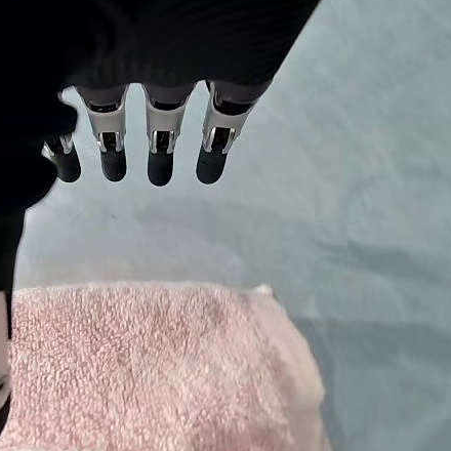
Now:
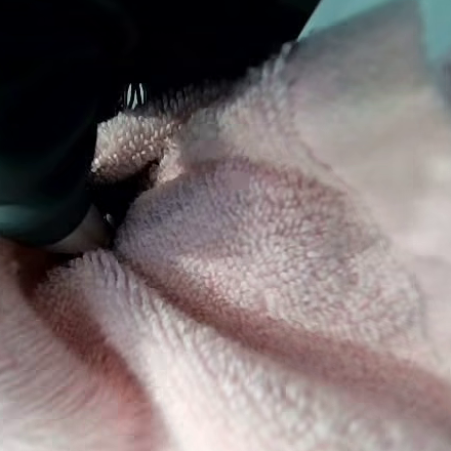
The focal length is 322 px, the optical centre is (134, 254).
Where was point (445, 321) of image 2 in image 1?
out of view
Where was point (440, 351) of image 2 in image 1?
out of view
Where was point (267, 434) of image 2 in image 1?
out of view
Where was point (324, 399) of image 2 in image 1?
out of view
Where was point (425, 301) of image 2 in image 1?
out of view
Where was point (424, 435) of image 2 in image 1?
out of view
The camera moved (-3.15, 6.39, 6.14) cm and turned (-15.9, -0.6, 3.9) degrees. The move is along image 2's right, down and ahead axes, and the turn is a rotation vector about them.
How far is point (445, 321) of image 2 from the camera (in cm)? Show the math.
Same point in image 1: out of view, so can't triangulate
Depth by eye ≈ 8.9 cm
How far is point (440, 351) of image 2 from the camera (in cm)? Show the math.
Same point in image 1: out of view, so can't triangulate
Depth by eye ≈ 8.8 cm
